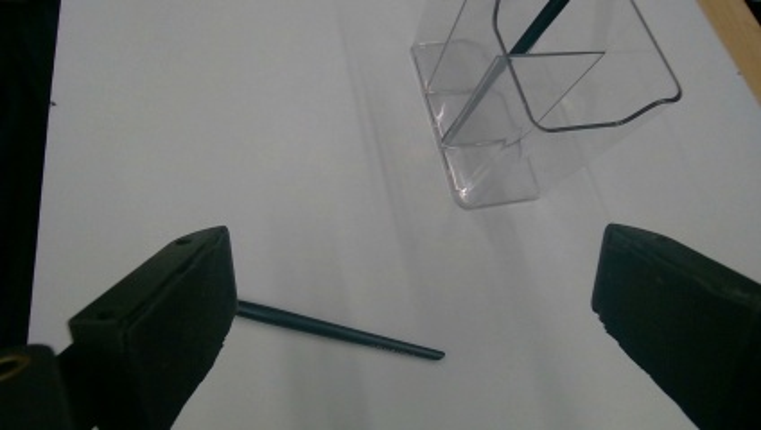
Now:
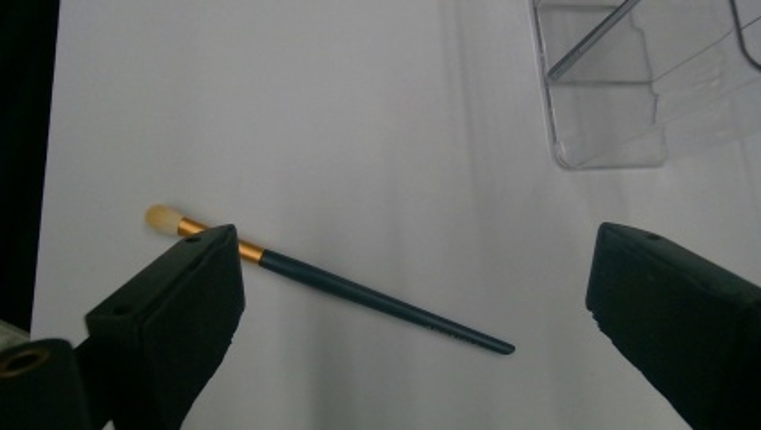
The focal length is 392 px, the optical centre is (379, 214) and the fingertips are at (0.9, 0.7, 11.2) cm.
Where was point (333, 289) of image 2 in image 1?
[291, 325]
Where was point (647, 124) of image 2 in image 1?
[520, 169]
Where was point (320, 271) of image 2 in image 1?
[279, 311]
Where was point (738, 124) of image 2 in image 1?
[585, 159]
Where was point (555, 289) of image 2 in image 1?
[472, 304]
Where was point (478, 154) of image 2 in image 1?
[396, 205]
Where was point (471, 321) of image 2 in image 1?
[406, 336]
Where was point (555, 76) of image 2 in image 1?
[447, 141]
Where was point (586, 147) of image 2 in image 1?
[478, 191]
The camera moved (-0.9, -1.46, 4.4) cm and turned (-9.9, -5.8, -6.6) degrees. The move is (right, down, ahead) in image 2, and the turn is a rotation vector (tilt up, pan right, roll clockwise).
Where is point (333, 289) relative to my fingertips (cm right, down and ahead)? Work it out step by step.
In image 1: (291, 325)
Lens distortion: small
Without the rotation = (291, 325) rotated by (9.9, 5.8, 6.6) degrees = (326, 245)
Shift in y = 245 − 289 = -44 px
Pixels from centre = 245 − 214 = 31 px
Depth = (focal length × move down − pixels from centre × move ahead) ÷ shift = (392 × (-1.46) − 31 × 4.4) ÷ (-44) = (-572.32 − 136.4) ÷ (-44) = -708.72 ÷ (-44) = 16.1 cm
Right of the camera = (x − centre x) × depth ÷ focal length = (333 − 379) × 16.1 ÷ 392 = -1.9 cm
Down from the camera = (y − centre y) × depth ÷ focal length = (289 − 214) × 16.1 ÷ 392 = 3.1 cm
From the fingertips = (right, down, depth) − fingertips = (-1.9, 3.1, 16.1) − (0.9, 0.7, 11.2) = (-2.8, 2.4, 4.9) cm
Is that point where the fingertips would close? no
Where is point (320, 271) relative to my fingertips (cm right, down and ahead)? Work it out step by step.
In image 1: (279, 311)
Lens distortion: small
Without the rotation = (279, 311) rotated by (9.9, 5.8, 6.6) degrees = (316, 231)
Shift in y = 231 − 271 = -40 px
Pixels from centre = 231 − 214 = 17 px
Depth = (focal length × move down − pixels from centre × move ahead) ÷ shift = (392 × (-1.46) − 17 × 4.4) ÷ (-40) = (-572.32 − 74.8) ÷ (-40) = -647.12 ÷ (-40) = 16.2 cm
Right of the camera = (x − centre x) × depth ÷ focal length = (320 − 379) × 16.2 ÷ 392 = -2.4 cm
Down from the camera = (y − centre y) × depth ÷ focal length = (271 − 214) × 16.2 ÷ 392 = 2.4 cm
From the fingertips = (right, down, depth) − fingertips = (-2.4, 2.4, 16.2) − (0.9, 0.7, 11.2) = (-3.3, 1.7, 5.0) cm
Is that point where the fingertips would close? no
